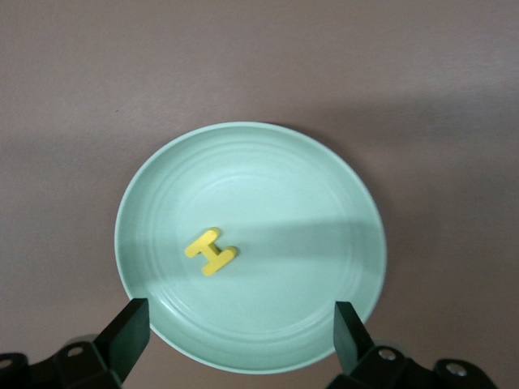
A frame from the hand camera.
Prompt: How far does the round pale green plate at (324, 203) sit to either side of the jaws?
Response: 5.7 centimeters to the right

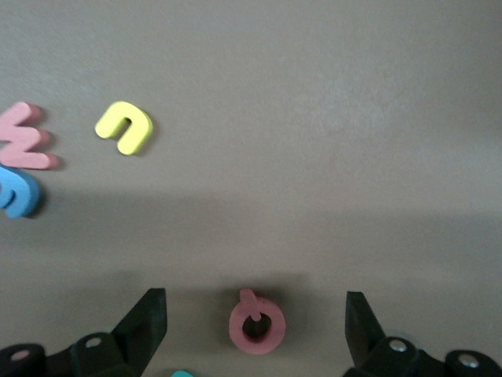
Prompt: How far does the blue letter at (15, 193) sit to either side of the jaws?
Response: 12.8 centimeters to the left

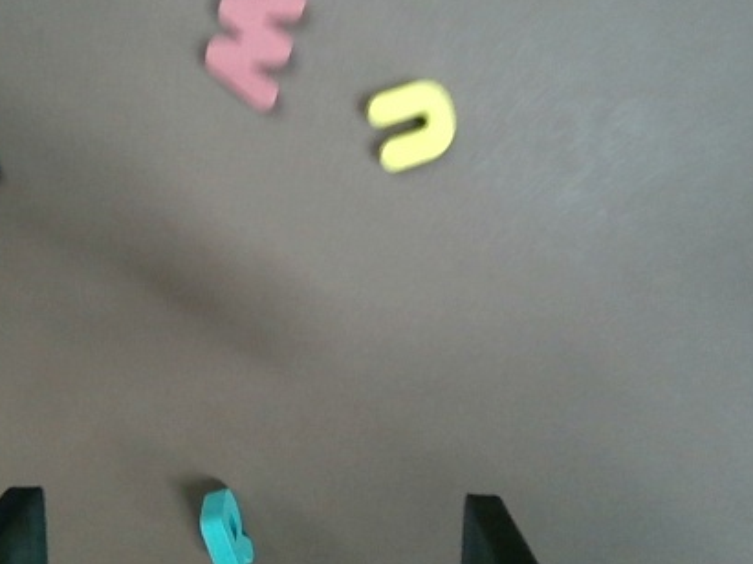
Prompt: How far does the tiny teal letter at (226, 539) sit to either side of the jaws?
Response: 1.5 centimeters to the left

